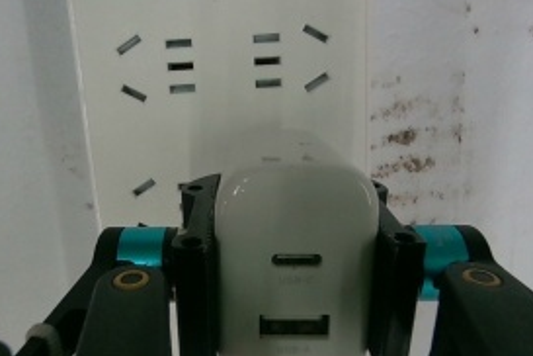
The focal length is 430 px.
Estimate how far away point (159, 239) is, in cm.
8.7
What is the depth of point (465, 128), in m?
0.157
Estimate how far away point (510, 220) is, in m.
0.165
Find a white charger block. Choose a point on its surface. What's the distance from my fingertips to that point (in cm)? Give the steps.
Where the fingertips would meet: pixel (269, 210), depth ≈ 11.2 cm
White charger block: pixel (297, 202), depth ≈ 7.9 cm
Forward = object depth - fingertip depth = 7.9 - 11.2 = -3.3 cm
Right of the fingertips ≈ 0.3 cm
Down from the fingertips ≈ -0.3 cm
Total distance = sqrt(forward^2 + right^2 + down^2) = sqrt((-3.3)^2 + 0.3^2 + (-0.3)^2) = 3.3 cm
